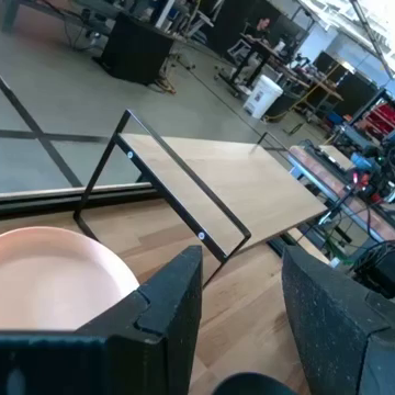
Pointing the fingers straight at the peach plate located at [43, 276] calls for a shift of 200 mm left and 156 mm down.
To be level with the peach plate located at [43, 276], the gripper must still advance 241 mm.
